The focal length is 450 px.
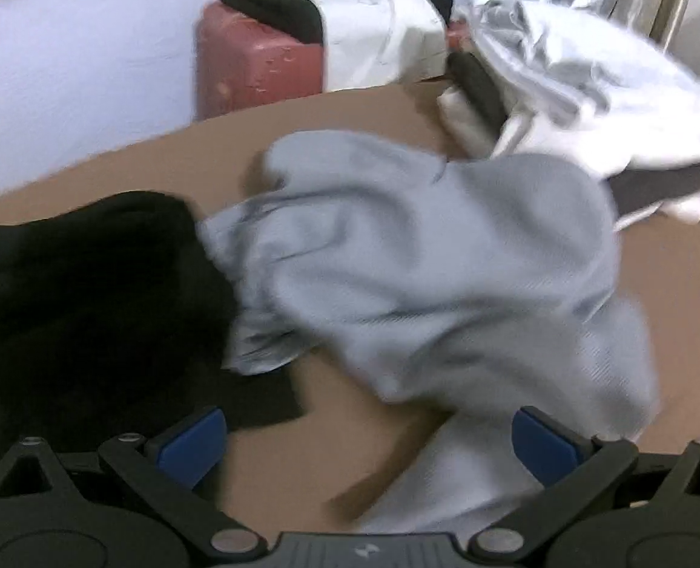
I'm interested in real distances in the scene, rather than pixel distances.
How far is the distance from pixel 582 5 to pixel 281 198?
1.033m

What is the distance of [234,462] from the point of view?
258 mm

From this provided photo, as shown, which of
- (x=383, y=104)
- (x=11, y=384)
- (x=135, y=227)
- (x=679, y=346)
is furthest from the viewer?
(x=383, y=104)

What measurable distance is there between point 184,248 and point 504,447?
23.6cm

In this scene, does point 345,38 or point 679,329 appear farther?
point 345,38

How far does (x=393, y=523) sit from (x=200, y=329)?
0.161m

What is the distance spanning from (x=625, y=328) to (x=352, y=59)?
502 millimetres

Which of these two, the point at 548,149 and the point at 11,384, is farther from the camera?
the point at 548,149

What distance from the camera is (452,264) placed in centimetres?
29.9

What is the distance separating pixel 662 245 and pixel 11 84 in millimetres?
1006

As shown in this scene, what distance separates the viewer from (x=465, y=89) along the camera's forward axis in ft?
1.599

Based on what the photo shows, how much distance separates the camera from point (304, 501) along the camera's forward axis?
9.83 inches

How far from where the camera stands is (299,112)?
1.672ft

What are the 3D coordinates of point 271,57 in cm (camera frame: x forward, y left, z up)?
(54.5, 10.5, 30.5)

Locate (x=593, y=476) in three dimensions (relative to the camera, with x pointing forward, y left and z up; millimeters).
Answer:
(74, -48, -37)

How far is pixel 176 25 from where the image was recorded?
657 millimetres

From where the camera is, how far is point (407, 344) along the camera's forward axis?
0.927ft

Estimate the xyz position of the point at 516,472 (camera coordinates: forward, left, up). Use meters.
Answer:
(0.248, -0.103, -0.115)

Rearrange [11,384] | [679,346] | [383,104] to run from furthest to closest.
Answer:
[383,104], [679,346], [11,384]

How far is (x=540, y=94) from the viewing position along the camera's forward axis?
1.251 feet

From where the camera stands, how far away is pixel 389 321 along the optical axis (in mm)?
288

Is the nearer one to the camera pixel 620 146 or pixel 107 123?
pixel 620 146

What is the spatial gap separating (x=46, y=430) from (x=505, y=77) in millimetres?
489
